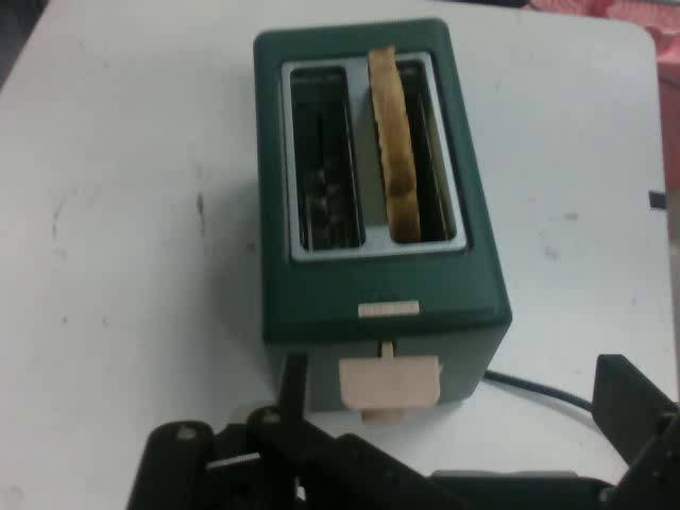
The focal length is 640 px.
Q1. how far away is the dark green two-slot toaster @ [367, 292] from the camera in this shot
A rough figure will do.
A1. 32 centimeters

Q2. Need the closer of point [656, 188] and point [296, 255] to the camera.
A2. point [296, 255]

Q3. quick check: point [168, 307] or point [372, 317] closer to cam?
A3. point [372, 317]

Q4. distance camera point [391, 255]
A rough figure will do.
A4. 33 centimeters

Q5. Report the depth value at point [170, 142]. A rough figure will do.
A5. 56 centimeters

Q6. Point [273, 317] — depth? A rough figure will do.
A6. 32 centimeters

